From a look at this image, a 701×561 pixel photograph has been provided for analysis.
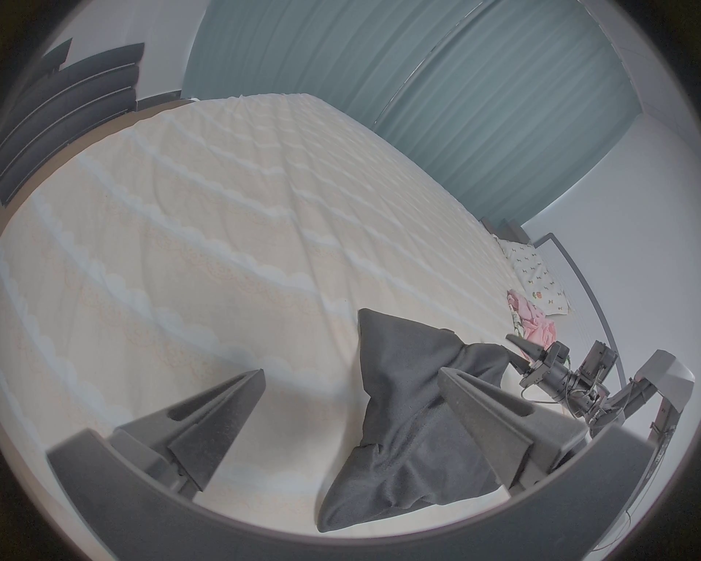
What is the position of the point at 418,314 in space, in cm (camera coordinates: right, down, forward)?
(9.5, 4.6, 25.1)

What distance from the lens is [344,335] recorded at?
17.0 centimetres

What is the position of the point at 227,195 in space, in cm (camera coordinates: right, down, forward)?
(-13.8, -9.6, 17.9)

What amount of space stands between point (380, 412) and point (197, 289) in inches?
6.70

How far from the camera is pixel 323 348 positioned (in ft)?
0.498

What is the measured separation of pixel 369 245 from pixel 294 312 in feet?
0.507

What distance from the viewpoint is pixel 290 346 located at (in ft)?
0.460

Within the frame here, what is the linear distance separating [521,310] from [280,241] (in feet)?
2.609

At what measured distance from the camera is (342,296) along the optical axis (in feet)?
0.628

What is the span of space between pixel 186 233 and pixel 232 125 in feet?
0.913

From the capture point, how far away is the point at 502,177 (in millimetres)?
1170

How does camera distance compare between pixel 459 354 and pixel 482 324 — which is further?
pixel 482 324

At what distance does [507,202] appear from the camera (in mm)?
1333

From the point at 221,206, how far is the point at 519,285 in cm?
142.0

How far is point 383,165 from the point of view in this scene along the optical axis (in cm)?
55.6

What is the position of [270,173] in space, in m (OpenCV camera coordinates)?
(-0.113, -0.152, 0.234)

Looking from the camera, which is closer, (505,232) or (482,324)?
(482,324)

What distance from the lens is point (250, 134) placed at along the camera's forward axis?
0.263m

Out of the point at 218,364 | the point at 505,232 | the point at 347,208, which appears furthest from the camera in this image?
the point at 505,232

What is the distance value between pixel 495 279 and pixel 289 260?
30.90 inches

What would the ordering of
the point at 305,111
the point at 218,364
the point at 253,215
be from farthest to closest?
the point at 305,111 > the point at 253,215 > the point at 218,364

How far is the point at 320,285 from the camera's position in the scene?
0.185m

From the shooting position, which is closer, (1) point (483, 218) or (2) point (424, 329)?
(2) point (424, 329)
